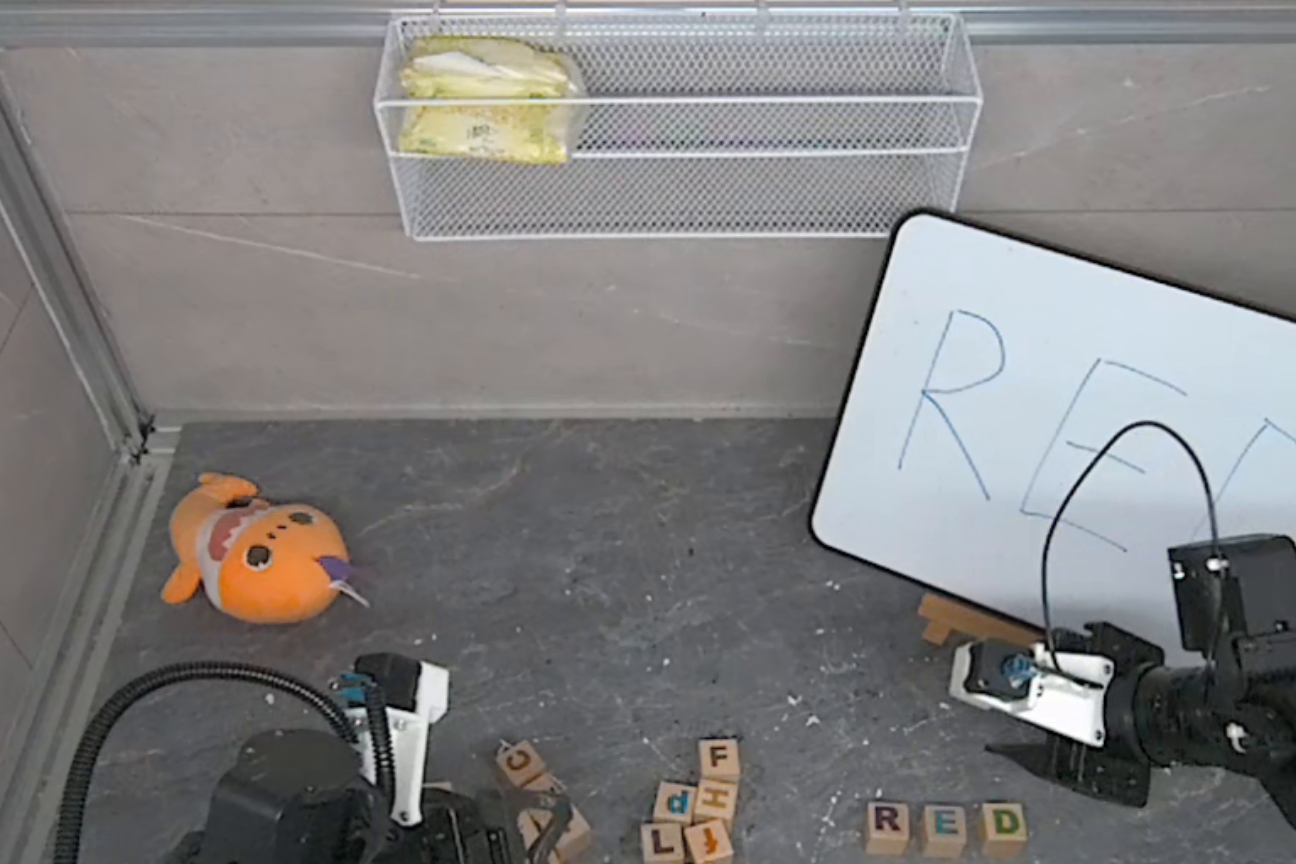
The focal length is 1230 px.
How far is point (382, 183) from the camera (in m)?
0.917
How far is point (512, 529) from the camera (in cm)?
115.2
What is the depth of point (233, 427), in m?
1.234
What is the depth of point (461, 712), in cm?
102.2
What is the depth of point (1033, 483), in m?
0.974
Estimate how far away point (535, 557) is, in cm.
112.8
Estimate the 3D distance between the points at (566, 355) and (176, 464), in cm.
39.9
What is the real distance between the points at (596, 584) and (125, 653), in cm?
41.2
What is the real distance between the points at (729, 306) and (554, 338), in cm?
17.4
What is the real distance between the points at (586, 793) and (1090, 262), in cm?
55.8
